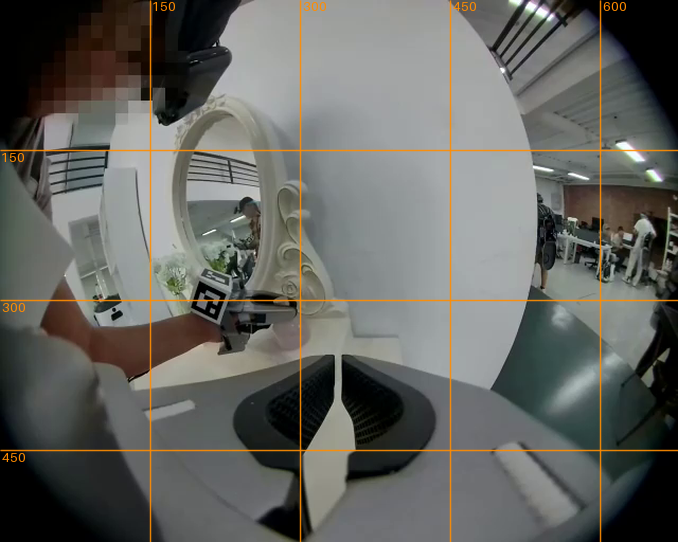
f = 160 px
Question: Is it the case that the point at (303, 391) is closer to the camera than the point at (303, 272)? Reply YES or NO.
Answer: YES

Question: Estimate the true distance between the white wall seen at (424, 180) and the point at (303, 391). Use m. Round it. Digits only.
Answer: 0.38

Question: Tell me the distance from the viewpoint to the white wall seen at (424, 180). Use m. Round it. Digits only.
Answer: 0.28

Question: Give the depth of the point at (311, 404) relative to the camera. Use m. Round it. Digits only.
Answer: 0.07

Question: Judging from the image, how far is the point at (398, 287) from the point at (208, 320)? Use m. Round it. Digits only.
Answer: 0.39

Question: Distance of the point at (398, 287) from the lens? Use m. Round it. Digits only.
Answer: 0.36

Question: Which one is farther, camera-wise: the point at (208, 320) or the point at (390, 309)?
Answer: point at (390, 309)

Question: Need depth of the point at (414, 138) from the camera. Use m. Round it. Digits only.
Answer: 0.26

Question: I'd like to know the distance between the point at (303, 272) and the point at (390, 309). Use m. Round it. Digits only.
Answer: 0.23

